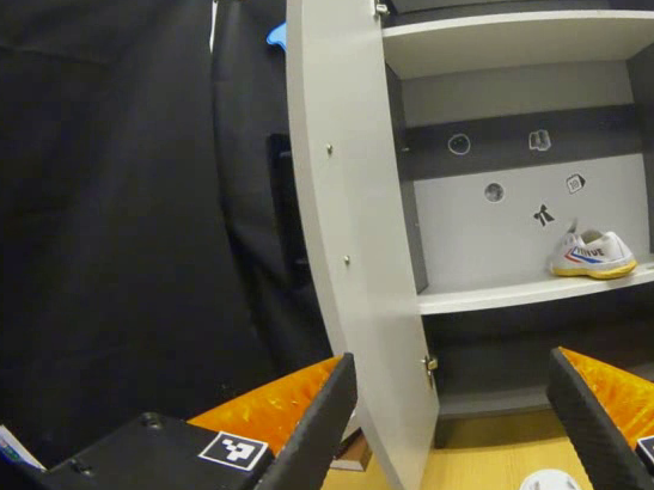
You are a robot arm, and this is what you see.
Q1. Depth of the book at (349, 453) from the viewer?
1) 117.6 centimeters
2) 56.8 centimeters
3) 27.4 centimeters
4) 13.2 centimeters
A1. 2) 56.8 centimeters

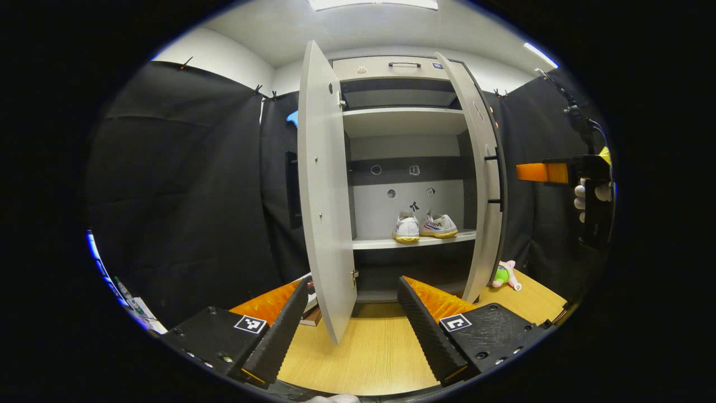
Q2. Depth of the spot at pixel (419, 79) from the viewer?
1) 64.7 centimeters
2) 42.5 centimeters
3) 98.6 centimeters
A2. 2) 42.5 centimeters

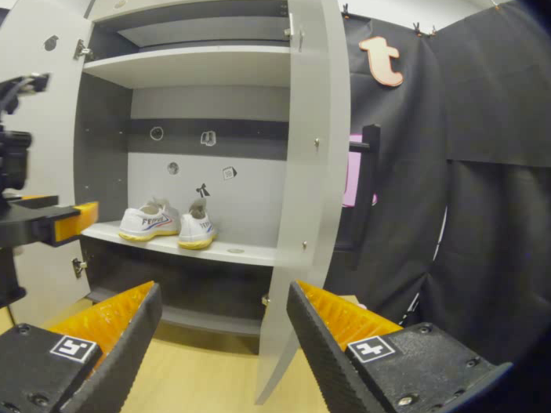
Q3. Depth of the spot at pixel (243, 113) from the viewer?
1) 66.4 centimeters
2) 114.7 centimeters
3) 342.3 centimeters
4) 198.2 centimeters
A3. 1) 66.4 centimeters

